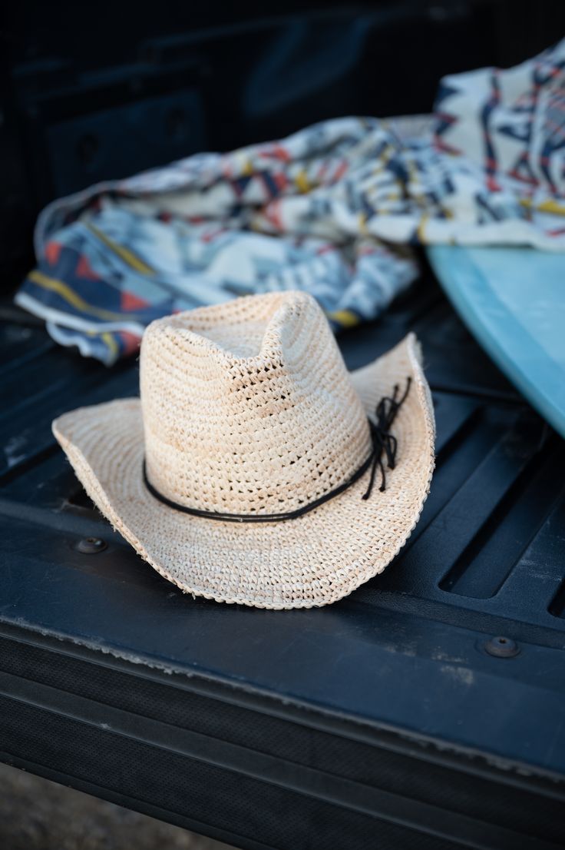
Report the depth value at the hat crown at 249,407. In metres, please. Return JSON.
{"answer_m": 1.216}
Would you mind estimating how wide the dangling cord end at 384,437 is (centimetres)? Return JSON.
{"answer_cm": 2.5}
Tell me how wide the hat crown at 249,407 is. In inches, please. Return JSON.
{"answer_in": 8.1}
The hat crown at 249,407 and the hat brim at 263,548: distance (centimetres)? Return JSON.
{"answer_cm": 12.0}
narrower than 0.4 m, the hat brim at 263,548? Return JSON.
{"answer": true}
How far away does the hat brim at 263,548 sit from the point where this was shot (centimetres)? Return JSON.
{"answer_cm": 122.3}
